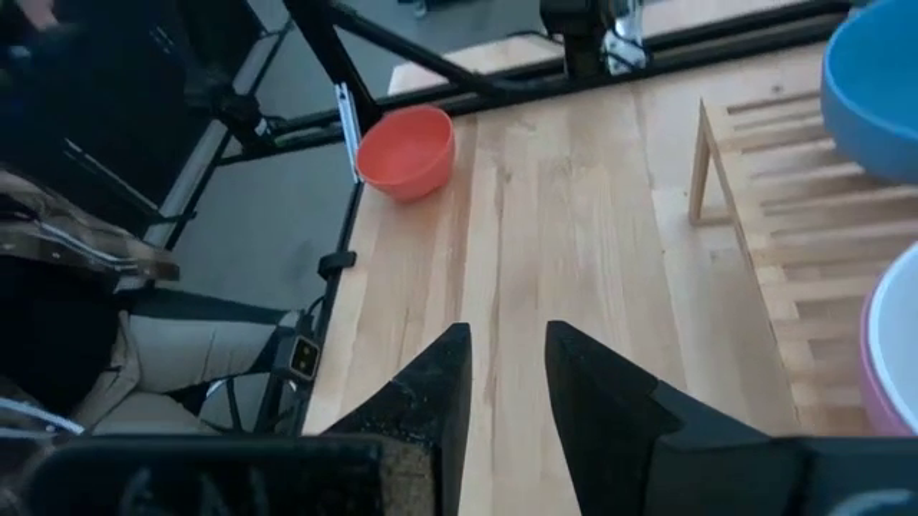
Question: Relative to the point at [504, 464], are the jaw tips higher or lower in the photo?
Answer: The jaw tips are higher in the photo.

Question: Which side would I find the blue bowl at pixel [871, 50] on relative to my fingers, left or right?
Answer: From what I can see, right.

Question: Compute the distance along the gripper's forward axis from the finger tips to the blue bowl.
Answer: 249 mm.

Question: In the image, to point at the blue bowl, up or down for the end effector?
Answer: Up.

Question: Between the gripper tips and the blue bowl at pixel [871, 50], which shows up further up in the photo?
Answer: The blue bowl at pixel [871, 50] is further up in the photo.

